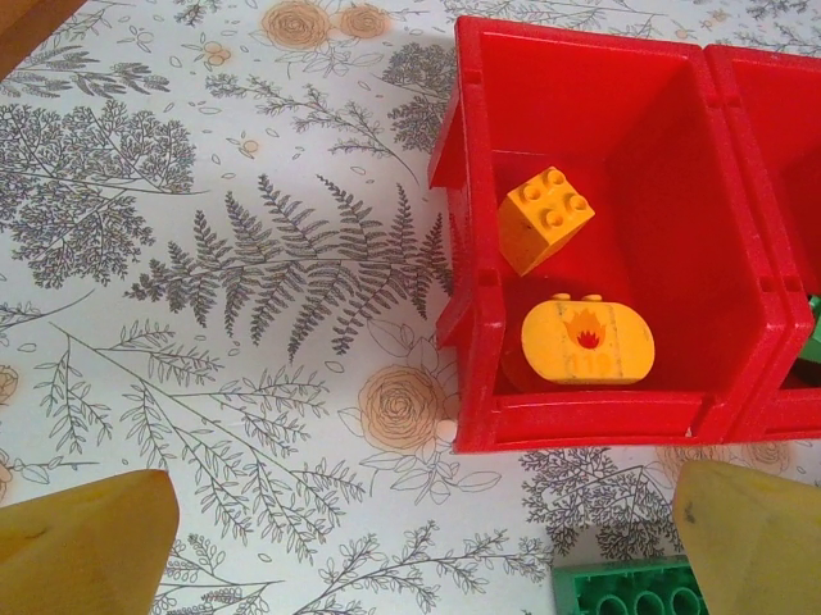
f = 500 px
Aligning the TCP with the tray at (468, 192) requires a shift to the right.
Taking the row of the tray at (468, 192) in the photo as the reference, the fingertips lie below it.
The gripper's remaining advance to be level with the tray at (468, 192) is 5 in.
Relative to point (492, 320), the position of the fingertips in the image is lower.
